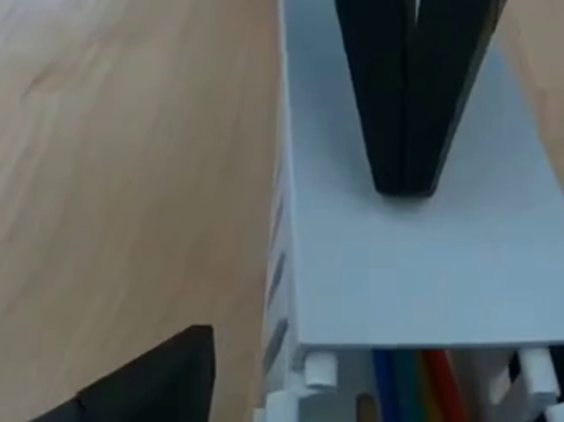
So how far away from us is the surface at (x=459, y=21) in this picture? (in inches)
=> Approximately 3.5 inches.
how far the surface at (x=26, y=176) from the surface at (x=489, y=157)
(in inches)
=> They're about 4.9 inches apart.
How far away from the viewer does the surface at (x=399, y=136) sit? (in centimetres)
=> Close to 8.9 centimetres.
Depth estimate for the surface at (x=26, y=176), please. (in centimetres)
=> The camera is 16.0 centimetres from the surface at (x=26, y=176).
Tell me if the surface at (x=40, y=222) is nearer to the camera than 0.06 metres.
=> Nope
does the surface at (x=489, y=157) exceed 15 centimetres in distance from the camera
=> Nope
